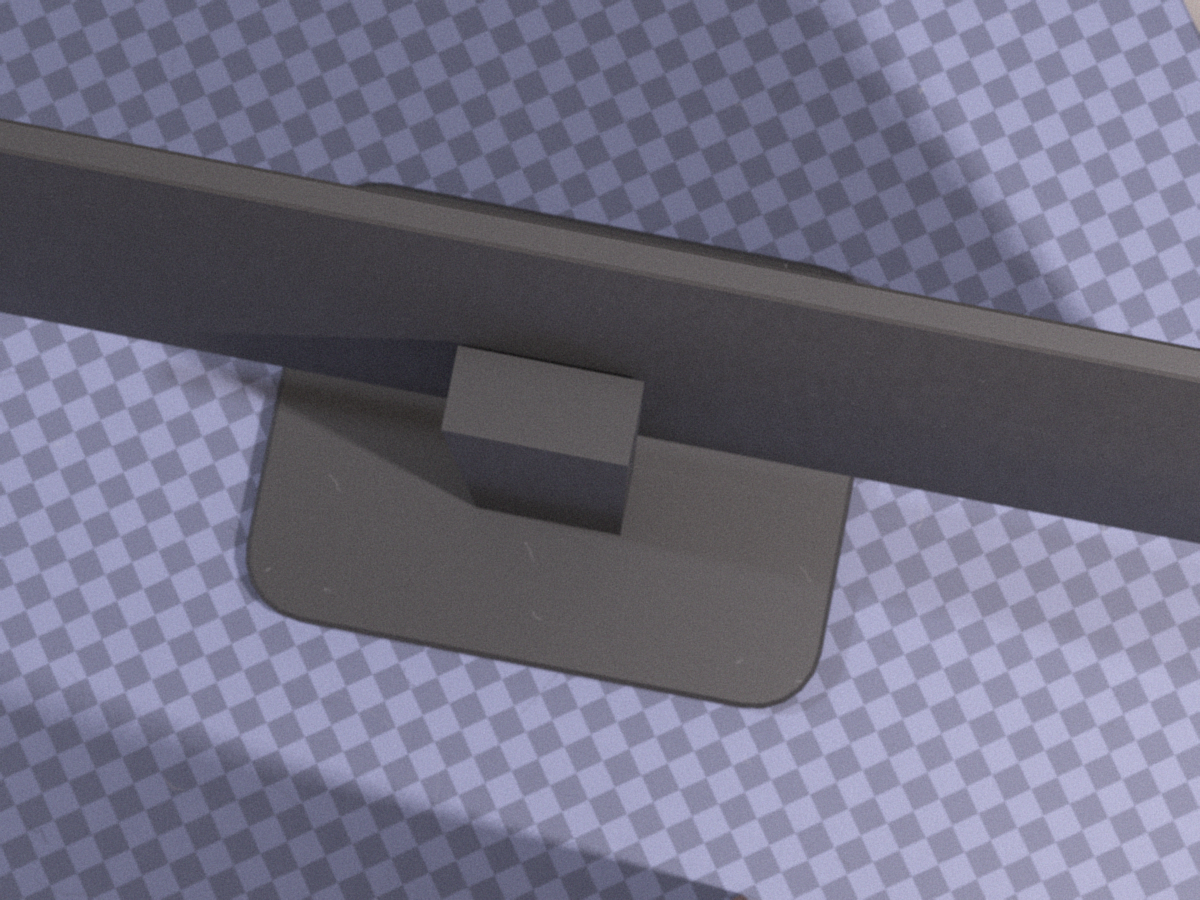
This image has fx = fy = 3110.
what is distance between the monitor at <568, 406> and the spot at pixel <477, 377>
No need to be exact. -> 3 cm
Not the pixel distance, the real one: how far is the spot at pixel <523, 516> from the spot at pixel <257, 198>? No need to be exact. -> 45 cm
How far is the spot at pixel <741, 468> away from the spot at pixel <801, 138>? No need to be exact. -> 13 cm
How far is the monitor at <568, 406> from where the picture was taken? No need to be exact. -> 90 cm
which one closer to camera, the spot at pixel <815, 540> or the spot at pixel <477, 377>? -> The spot at pixel <477, 377>
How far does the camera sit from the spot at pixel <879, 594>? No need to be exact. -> 118 cm
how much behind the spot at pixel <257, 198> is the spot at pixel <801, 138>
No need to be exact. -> 47 cm
